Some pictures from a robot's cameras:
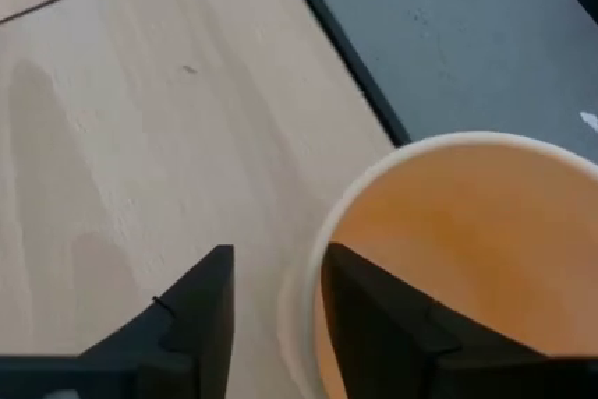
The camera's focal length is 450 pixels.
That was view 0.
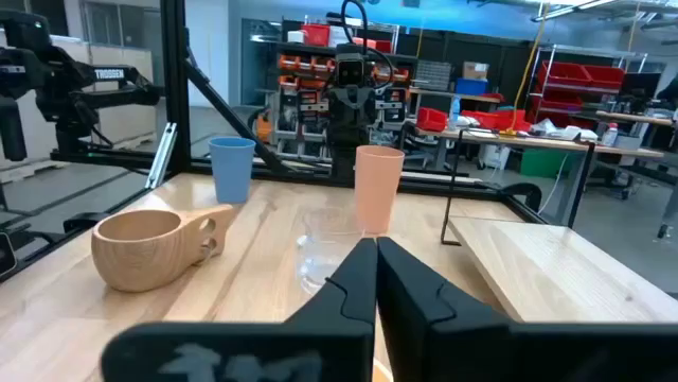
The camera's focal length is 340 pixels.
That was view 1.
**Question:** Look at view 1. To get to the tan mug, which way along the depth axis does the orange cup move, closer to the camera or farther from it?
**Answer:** Closer

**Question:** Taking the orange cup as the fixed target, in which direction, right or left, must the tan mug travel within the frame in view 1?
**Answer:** Right

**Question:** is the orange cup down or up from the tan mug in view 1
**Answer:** Up

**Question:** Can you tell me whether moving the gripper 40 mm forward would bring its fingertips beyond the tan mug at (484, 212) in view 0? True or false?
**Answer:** True

